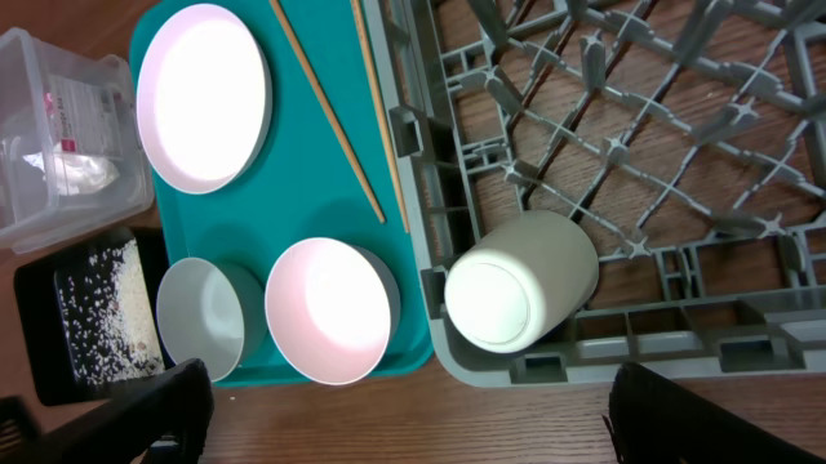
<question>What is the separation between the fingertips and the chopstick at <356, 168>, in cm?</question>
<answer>Roughly 28.7 centimeters</answer>
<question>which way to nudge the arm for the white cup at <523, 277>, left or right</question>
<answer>Right</answer>
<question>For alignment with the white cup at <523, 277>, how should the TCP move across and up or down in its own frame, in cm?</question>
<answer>5.4 centimeters right, 3.4 centimeters down</answer>
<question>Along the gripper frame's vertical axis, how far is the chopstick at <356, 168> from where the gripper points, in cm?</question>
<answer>3.1 centimeters down</answer>
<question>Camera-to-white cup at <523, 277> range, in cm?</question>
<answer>Roughly 20.2 centimeters</answer>
